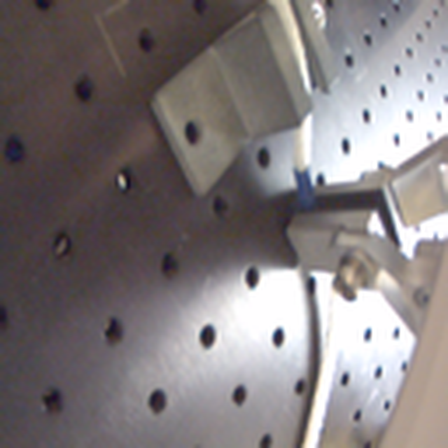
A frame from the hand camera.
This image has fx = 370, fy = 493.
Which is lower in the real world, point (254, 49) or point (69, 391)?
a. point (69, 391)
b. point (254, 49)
a. point (69, 391)
